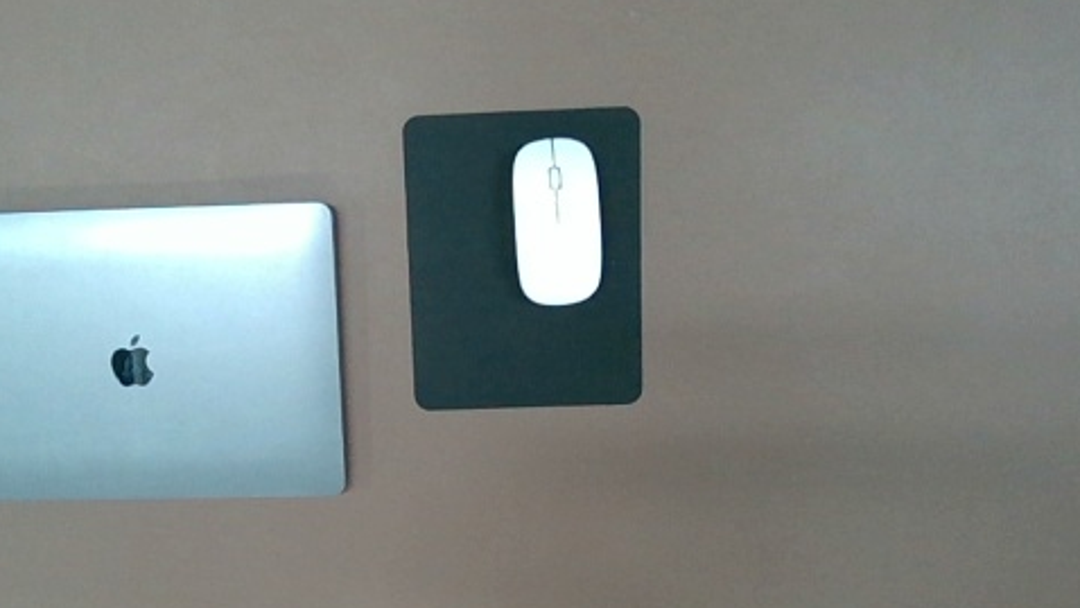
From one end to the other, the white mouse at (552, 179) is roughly 11.2 centimetres.
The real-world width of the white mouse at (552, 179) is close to 5.7 centimetres.
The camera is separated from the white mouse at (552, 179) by 59.1 centimetres.
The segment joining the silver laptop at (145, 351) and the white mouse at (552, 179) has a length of 31.3 centimetres.
